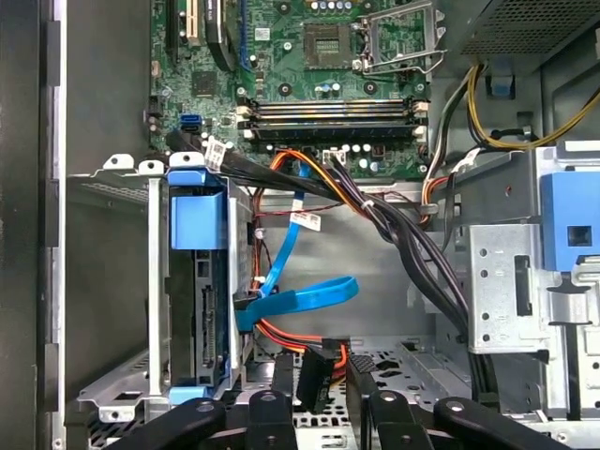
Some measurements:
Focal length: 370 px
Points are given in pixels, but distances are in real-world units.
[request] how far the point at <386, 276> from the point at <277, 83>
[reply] Around 7.7 in
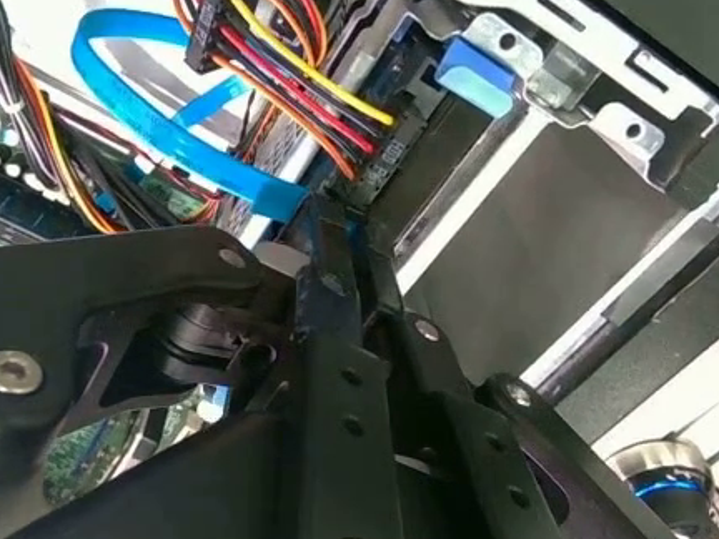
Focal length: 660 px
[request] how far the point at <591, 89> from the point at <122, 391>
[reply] Around 4.4 in
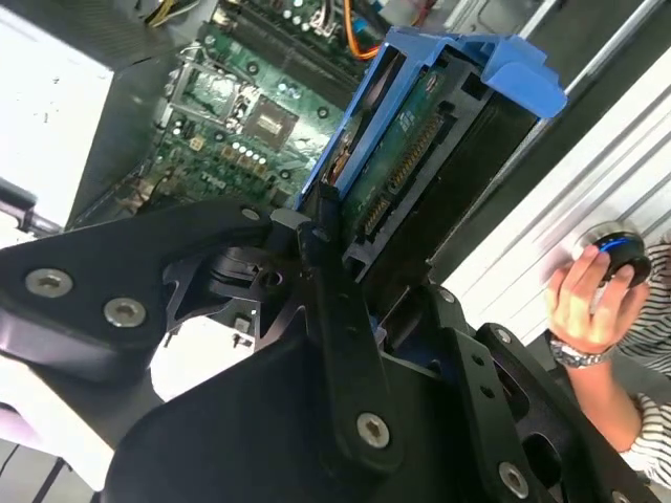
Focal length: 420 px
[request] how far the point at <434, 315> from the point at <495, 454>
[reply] Around 1.8 in
